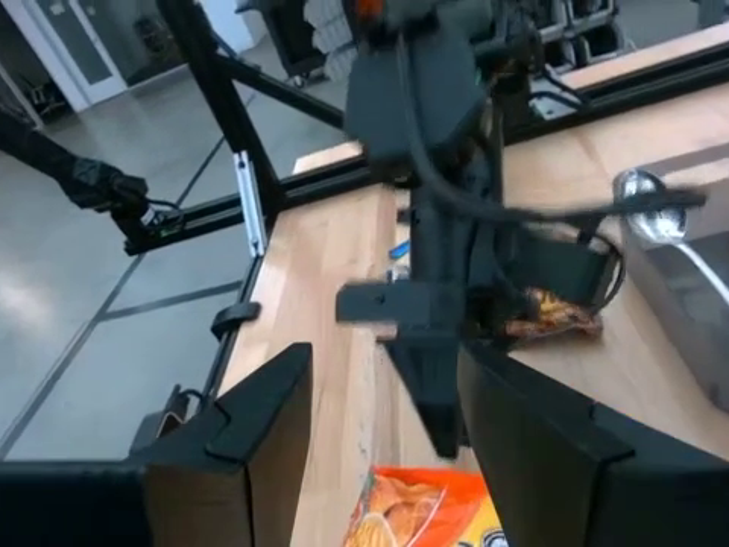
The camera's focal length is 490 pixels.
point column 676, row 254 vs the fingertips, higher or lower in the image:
higher
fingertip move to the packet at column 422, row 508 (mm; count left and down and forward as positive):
[-40, 171, 124]
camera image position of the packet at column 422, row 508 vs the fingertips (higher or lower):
lower
